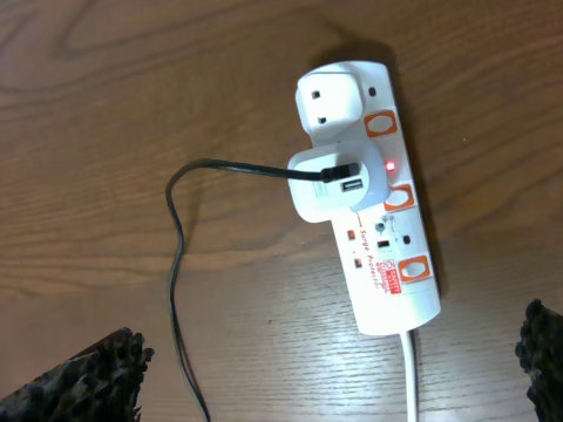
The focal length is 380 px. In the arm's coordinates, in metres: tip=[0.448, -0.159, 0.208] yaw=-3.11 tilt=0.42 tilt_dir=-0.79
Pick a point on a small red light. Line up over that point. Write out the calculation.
Small red light: at (391, 165)
Where the gripper would land: (394, 225)
Error right in the image ≈ -0.004 m
Error up in the image ≈ 0.043 m
Image right, in the arm's axes = (cos(yaw), sin(yaw)) = (cos(-3.11), sin(-3.11)) = (-1.000, -0.032)
Image up, in the arm's axes = (-sin(yaw), cos(yaw)) = (0.032, -1.000)
Move = error right × image right + error up × image up = -0.004 × (-1.000, -0.032) + 0.043 × (0.032, -1.000) = (0.005, -0.043) m
New position = tip + move = (0.448, -0.159) + (0.005, -0.043) = (0.453, -0.202) m
Length of the move = √(0.005² + (-0.043)²) = 0.043 m
Already lined up (within 0.02 m)? 0.043 ≥ 0.02, so no
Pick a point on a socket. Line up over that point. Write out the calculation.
Socket: at (379, 236)
Where the gripper would land: (394, 225)
Error right in the image ≈ -0.010 m
Error up in the image ≈ -0.009 m
Image right, in the arm's axes = (cos(yaw), sin(yaw)) = (cos(-3.11), sin(-3.11)) = (-1.000, -0.032)
Image up, in the arm's axes = (-sin(yaw), cos(yaw)) = (0.032, -1.000)
Move = error right × image right + error up × image up = -0.010 × (-1.000, -0.032) + (-0.009) × (0.032, -1.000) = (0.010, 0.009) m
New position = tip + move = (0.448, -0.159) + (0.010, 0.009) = (0.458, -0.150) m
Length of the move = √(0.010² + 0.009²) = 0.013 m
Already lined up (within 0.02 m)? 0.013 < 0.02, so yes
